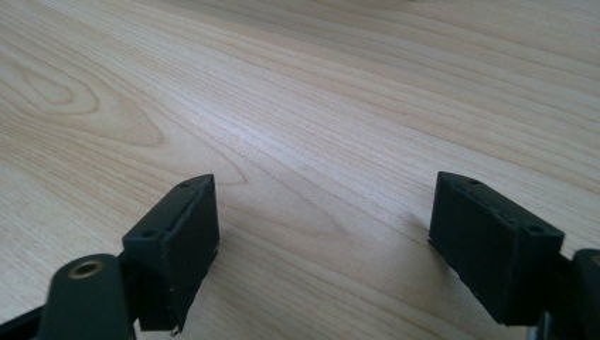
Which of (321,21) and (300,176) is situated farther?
(321,21)

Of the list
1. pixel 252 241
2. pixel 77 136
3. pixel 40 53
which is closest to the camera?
pixel 252 241

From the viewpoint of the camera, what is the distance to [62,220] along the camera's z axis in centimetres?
11.0

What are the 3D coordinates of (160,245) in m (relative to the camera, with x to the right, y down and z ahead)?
(-0.027, 0.015, 0.060)

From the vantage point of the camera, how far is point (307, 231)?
0.355 feet

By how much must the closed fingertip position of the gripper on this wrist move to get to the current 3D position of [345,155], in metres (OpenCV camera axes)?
(0.010, -0.012, 0.010)

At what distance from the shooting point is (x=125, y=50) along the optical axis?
154mm

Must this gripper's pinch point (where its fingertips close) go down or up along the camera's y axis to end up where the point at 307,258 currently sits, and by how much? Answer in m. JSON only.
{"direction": "down", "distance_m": 0.023}

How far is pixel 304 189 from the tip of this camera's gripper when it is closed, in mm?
8

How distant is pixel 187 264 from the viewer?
0.070 metres

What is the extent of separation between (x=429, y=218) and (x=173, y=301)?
8.7cm

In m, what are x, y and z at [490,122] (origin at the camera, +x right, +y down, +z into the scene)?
(0.081, -0.020, 0.131)

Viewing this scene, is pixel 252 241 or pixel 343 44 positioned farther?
pixel 343 44

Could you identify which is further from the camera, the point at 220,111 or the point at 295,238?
the point at 220,111

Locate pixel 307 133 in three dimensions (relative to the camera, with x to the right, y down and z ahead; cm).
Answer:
(0.3, -1.5, 12.8)

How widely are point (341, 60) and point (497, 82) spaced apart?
7.3 cm

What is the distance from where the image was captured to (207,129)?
0.426 feet

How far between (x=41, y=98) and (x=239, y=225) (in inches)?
4.46

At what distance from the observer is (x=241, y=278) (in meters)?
0.101

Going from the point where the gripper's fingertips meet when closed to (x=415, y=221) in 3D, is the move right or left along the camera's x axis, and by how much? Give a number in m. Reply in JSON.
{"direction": "right", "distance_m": 0.033}

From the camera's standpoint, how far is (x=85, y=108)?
136 mm

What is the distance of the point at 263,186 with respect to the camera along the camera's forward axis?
11.7 cm

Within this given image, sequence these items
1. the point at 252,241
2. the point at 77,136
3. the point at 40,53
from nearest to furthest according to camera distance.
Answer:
the point at 252,241 → the point at 77,136 → the point at 40,53

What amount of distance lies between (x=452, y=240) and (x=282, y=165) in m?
0.065

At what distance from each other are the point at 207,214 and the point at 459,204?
65 millimetres

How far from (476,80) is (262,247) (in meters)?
0.123

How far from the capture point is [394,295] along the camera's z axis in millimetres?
98
